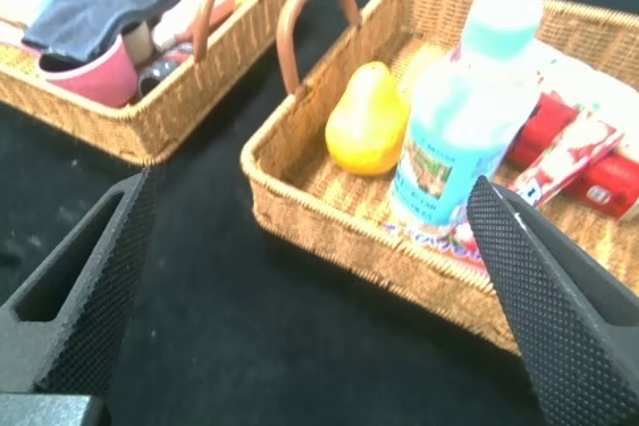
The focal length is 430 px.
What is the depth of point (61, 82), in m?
0.396
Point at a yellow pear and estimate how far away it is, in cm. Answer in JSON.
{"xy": [367, 123], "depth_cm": 33.3}
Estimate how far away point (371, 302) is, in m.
0.315
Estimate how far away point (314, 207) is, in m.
0.287
